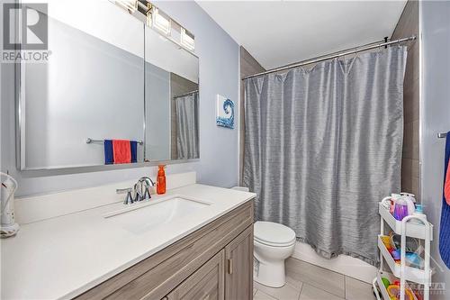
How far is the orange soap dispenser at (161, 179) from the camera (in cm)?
113.7
